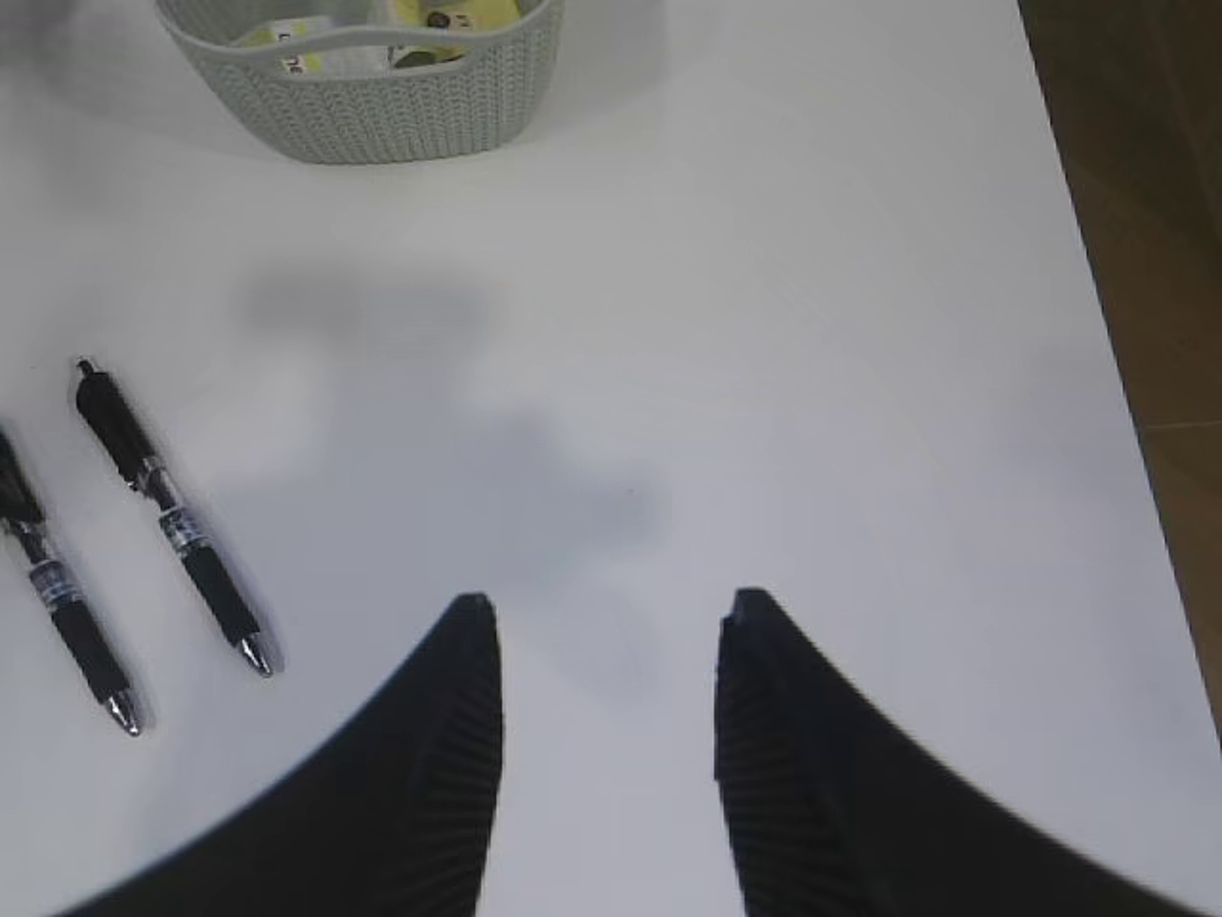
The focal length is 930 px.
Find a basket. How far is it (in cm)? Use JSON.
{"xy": [472, 104], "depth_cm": 37.0}
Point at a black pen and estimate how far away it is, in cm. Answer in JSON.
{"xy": [104, 409], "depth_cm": 36.6}
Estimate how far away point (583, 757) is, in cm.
34.6
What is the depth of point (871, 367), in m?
0.399
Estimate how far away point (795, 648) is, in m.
0.100
